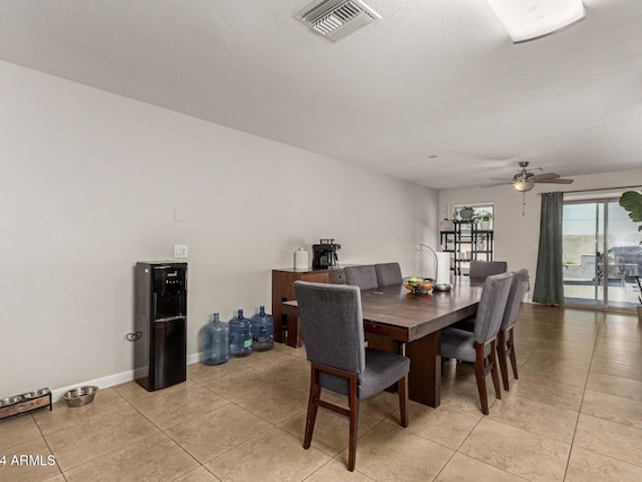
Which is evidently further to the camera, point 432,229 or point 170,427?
point 432,229

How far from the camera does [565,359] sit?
3464mm

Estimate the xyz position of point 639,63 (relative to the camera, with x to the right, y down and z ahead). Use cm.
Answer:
(221, -123, 228)

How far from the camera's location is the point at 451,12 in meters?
1.86

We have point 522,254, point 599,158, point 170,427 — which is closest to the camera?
point 170,427

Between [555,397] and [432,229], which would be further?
[432,229]

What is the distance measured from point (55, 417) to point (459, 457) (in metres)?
2.69

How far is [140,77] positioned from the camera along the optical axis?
8.86 feet

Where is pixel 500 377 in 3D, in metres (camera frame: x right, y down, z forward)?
(1.61, 1.22, 3.01)

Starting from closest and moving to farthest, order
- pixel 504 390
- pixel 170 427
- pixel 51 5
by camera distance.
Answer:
pixel 51 5 → pixel 170 427 → pixel 504 390

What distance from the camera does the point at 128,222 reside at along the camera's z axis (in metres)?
3.09

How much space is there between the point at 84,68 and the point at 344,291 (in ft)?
8.27

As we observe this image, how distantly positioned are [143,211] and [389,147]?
298cm

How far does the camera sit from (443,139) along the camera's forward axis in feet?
13.3

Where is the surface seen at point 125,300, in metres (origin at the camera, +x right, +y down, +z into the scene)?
(-1.69, 0.52, 3.08)

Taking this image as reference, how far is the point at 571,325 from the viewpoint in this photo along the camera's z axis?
4.84 meters

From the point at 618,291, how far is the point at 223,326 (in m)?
6.72

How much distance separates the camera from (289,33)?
2.10 m

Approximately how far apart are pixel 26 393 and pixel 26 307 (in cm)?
62

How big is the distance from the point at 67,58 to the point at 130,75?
376 millimetres

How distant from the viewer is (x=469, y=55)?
7.43 feet

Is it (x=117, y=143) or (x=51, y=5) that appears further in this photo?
(x=117, y=143)

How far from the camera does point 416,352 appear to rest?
2.61m
